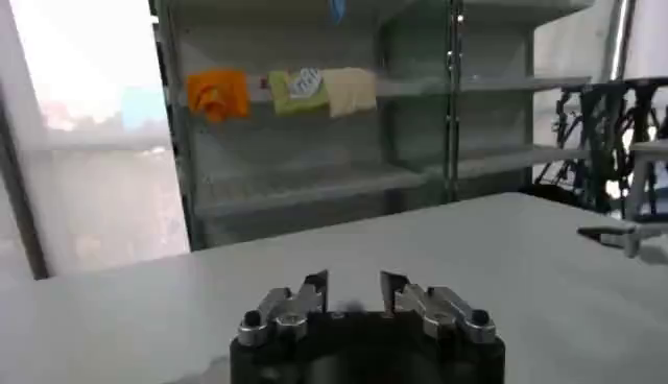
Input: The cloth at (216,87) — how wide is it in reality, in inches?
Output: Edge to edge, the cloth at (216,87) spans 7.1in.
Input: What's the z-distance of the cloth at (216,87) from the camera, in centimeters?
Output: From the viewpoint of this photo, the cloth at (216,87) is 106.7cm away.
